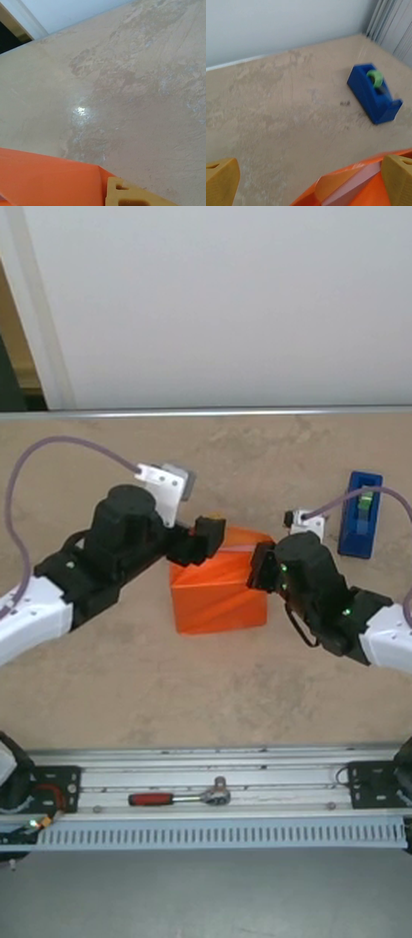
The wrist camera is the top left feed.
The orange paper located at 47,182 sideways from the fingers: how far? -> left: 2.6 centimeters
